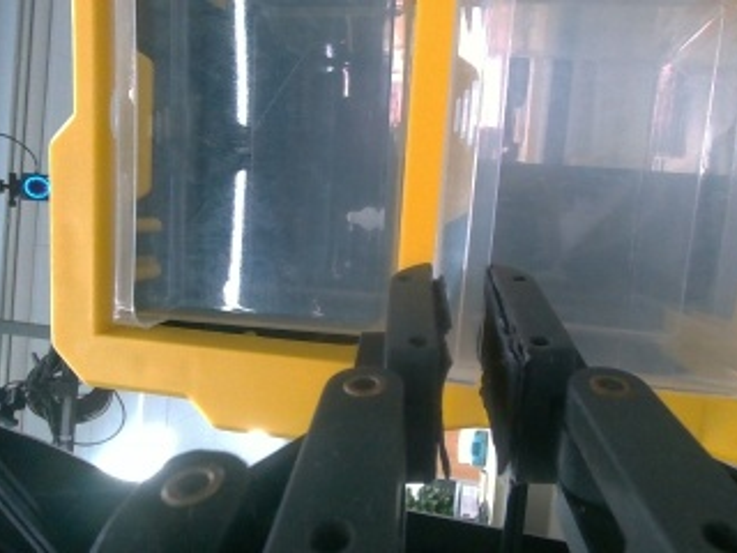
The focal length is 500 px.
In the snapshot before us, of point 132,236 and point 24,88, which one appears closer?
point 132,236

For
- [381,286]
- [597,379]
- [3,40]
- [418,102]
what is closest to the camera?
[597,379]

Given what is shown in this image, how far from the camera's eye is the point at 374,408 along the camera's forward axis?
6.7 cm

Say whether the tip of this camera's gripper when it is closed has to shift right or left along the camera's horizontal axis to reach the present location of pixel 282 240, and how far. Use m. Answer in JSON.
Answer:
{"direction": "left", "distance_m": 0.044}

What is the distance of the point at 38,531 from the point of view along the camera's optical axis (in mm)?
1170

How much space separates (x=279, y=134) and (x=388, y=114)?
3.6 centimetres

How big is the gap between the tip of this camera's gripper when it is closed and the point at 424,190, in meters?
0.028

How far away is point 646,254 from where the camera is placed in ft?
0.375

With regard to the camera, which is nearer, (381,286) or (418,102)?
(418,102)

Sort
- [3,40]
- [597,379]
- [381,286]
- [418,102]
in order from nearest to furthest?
1. [597,379]
2. [418,102]
3. [381,286]
4. [3,40]

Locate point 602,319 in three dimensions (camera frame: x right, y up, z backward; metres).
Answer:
(0.057, -0.010, -0.117)

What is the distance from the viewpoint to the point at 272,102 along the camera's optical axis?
0.146 m

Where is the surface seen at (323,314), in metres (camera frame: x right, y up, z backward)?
(-0.012, -0.010, -0.139)

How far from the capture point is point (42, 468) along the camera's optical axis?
129.5cm

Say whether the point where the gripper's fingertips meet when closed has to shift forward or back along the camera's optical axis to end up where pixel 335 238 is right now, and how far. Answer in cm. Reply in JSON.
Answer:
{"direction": "forward", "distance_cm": 2.3}

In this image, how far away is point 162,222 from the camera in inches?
6.06

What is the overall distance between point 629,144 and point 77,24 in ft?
0.484

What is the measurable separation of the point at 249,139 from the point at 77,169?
48 millimetres

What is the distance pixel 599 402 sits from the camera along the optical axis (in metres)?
0.067

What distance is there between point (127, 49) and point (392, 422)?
13.4 cm

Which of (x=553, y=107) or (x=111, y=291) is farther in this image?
(x=111, y=291)

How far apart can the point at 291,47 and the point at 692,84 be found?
100 millimetres

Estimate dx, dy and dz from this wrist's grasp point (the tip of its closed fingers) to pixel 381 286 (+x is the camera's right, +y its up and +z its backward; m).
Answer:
(-0.016, 0.005, -0.021)

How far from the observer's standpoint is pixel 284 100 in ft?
0.469

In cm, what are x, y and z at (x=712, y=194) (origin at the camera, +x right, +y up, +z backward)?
(7.9, 1.9, -10.7)

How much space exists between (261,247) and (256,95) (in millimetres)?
44

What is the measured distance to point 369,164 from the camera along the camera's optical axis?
13.0cm
